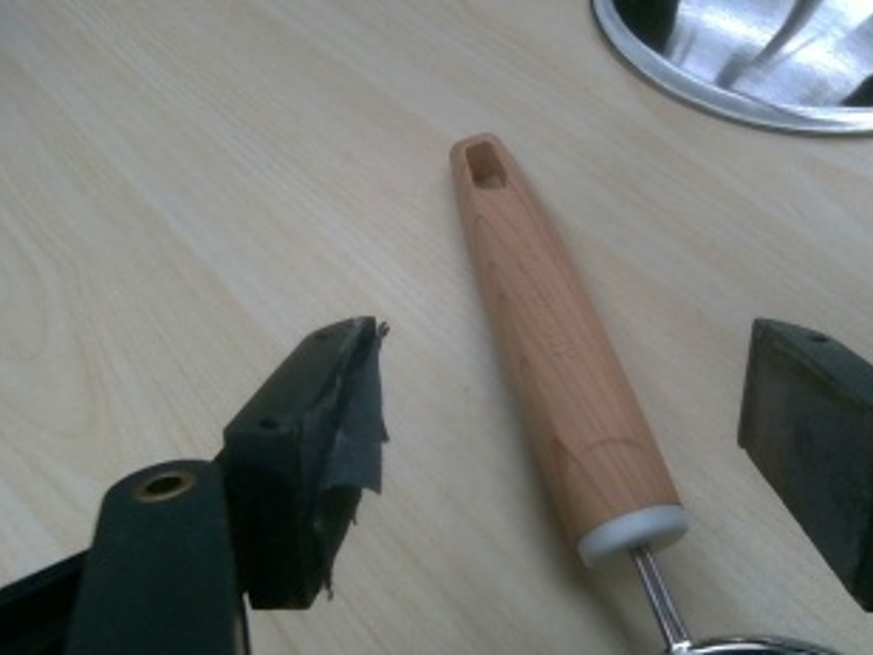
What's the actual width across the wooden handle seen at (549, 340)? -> Approx. 2.3 cm.
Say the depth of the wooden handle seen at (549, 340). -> Approx. 13.0 cm.
